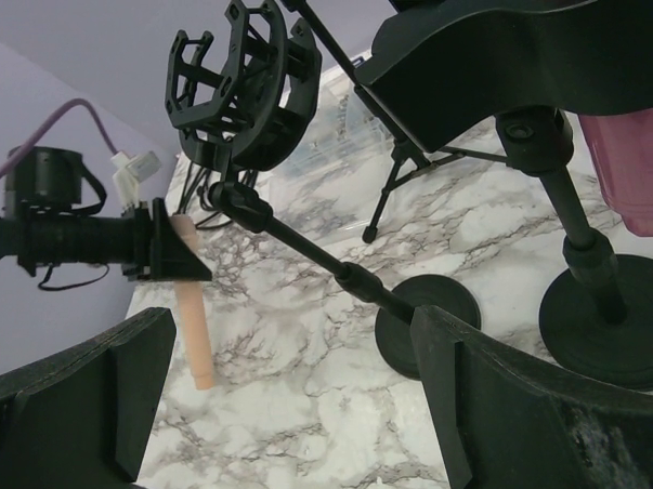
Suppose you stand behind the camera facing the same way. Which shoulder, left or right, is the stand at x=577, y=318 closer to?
right

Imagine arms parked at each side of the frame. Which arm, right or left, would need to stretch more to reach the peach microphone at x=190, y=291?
right

